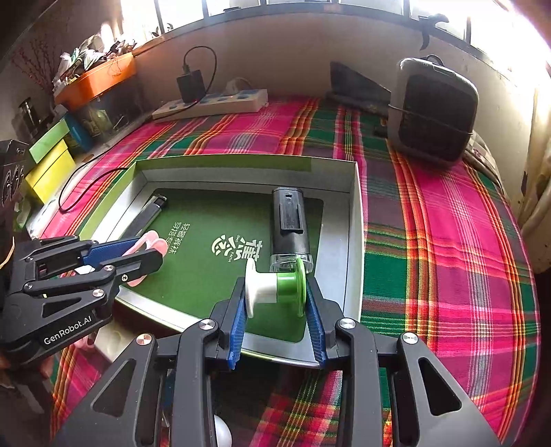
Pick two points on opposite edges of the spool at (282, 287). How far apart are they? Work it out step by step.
True size ~ 3.0 cm
Opposite edges: (245, 288), (305, 287)
Apparent size = sqrt((305 - 245)**2 + (288 - 287)**2) = 60 px
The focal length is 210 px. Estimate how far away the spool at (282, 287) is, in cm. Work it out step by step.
Depth = focal length * true size / apparent size = 210 * 3.0 / 60 = 10.5 cm
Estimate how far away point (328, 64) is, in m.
0.306
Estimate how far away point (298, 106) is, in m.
0.339
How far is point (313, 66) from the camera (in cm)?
31.8
